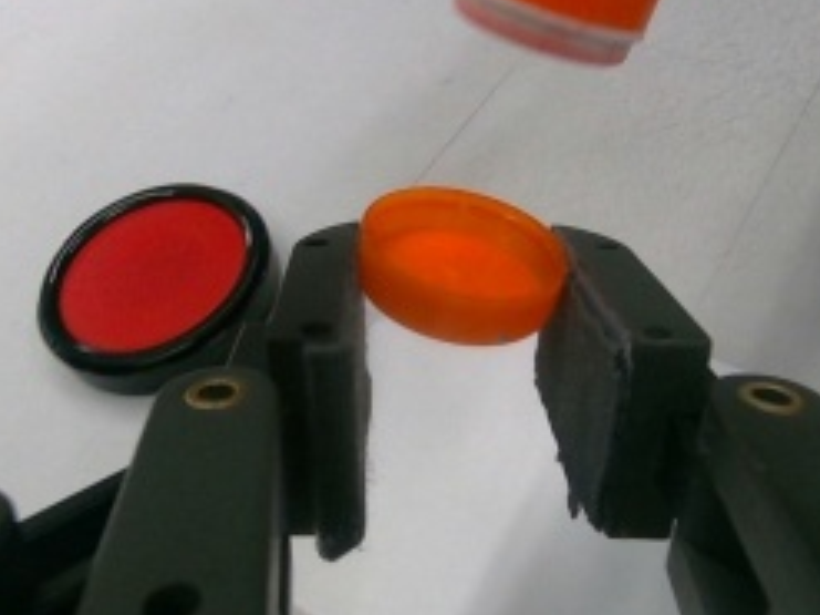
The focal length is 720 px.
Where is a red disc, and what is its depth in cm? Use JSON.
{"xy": [154, 277], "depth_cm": 20.4}
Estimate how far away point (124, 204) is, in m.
0.220
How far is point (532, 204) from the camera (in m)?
0.214
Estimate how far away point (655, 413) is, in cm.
7.9
